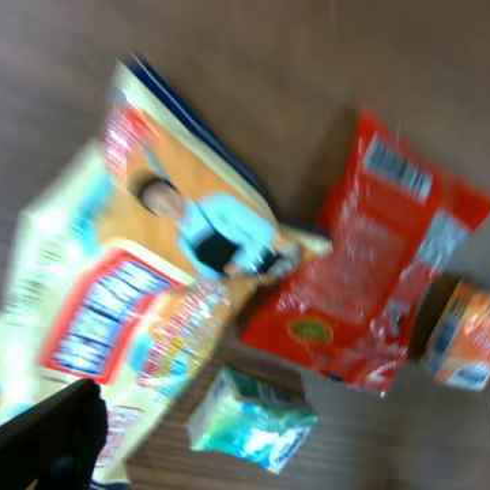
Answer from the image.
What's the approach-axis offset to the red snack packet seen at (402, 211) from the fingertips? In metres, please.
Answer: about 0.170 metres
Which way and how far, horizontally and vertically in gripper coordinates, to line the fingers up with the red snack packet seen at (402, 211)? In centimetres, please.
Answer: right 5.9 centimetres / down 2.3 centimetres
